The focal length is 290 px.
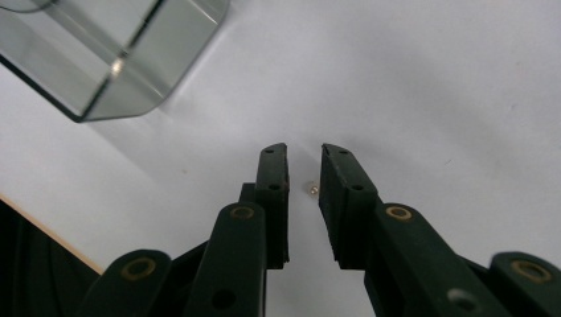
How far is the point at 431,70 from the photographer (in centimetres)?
11.4

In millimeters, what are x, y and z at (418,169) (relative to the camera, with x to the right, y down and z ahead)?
(59, 5, 122)

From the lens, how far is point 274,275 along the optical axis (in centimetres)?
13.6

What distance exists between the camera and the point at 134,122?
0.13 meters

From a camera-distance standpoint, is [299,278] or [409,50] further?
[299,278]

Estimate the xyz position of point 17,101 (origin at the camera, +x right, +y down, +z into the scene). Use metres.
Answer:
(-0.117, -0.026, 0.128)

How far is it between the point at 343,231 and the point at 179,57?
9.5cm

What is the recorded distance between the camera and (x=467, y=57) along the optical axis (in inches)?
4.43

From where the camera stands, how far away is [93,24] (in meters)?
0.12

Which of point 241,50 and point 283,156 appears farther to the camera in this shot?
point 241,50

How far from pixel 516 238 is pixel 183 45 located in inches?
6.51

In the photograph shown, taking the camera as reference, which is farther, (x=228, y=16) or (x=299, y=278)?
(x=299, y=278)

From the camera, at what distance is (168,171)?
130 mm

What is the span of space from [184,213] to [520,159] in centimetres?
14.7

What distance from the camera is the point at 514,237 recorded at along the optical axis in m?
0.12

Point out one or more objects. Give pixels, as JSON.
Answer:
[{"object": "tiny bead", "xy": [312, 190]}]

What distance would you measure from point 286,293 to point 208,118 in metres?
0.09

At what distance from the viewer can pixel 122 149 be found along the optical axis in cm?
12.9
